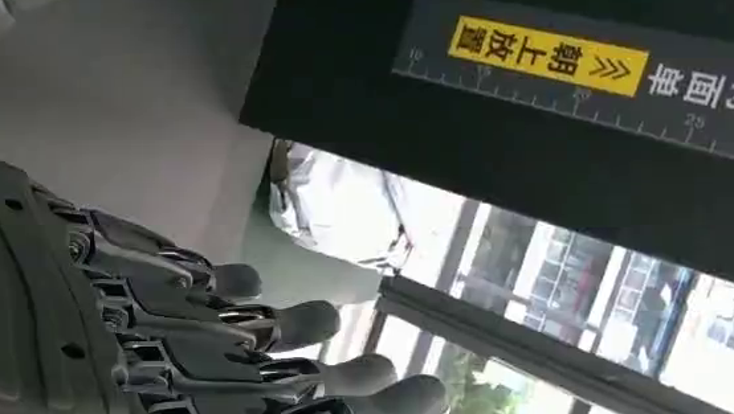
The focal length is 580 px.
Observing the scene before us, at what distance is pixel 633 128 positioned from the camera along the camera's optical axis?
26.2 centimetres

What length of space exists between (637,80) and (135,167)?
9.55 inches

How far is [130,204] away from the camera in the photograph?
0.288 m

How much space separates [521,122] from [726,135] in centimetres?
8.4

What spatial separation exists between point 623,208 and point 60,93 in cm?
25.1

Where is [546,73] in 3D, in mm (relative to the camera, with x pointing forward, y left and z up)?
(278, -85, 64)

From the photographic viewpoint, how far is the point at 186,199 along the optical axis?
32.8 centimetres

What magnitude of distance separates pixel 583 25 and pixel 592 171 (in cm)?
6.9

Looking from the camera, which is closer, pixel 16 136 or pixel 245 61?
pixel 16 136

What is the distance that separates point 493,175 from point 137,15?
18.7cm

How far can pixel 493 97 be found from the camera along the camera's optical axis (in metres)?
0.287

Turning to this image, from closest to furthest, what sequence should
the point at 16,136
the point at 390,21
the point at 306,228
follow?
the point at 16,136 → the point at 390,21 → the point at 306,228

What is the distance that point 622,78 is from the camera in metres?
0.265

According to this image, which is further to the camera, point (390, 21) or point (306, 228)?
point (306, 228)

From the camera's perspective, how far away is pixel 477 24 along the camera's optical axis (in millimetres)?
292

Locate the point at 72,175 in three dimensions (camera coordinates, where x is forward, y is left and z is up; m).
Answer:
(0.250, 0.134, 0.014)

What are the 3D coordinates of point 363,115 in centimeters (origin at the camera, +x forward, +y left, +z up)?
(31.5, 0.2, 5.1)

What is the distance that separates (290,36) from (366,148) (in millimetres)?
86

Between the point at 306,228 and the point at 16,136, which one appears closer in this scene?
the point at 16,136

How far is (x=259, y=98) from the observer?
344 mm

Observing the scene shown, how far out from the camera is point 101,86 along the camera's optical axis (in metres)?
0.250

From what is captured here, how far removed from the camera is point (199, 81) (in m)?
0.307

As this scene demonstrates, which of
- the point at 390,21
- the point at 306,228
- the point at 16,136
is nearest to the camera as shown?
the point at 16,136
